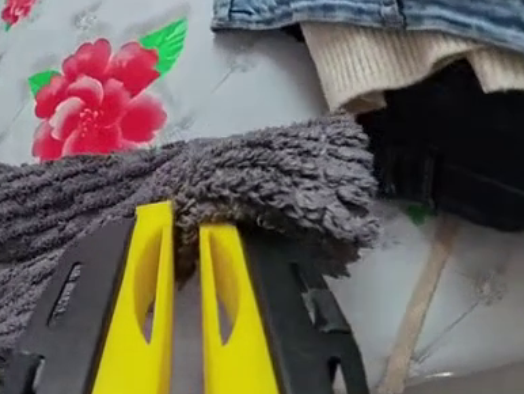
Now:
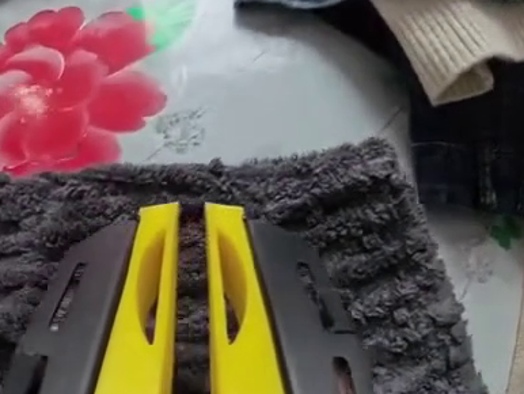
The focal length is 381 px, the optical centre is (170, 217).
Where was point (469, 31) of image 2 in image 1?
[355, 67]
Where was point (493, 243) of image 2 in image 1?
[405, 220]
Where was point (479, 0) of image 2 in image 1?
[373, 32]
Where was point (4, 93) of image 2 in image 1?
[69, 115]
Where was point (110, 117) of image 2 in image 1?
[134, 131]
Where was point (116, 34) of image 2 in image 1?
[133, 63]
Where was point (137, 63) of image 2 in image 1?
[149, 87]
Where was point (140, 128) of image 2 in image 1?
[151, 139]
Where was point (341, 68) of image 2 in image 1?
[292, 75]
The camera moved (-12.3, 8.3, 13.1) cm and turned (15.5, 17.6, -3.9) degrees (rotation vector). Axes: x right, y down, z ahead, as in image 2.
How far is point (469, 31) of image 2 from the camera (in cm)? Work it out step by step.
Same point in image 1: (355, 67)
Lens distortion: too large to triangulate
Estimated depth ≈ 17.1 cm
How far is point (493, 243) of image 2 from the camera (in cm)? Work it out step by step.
Same point in image 1: (405, 220)
Lens distortion: too large to triangulate
Estimated depth ≈ 21.3 cm
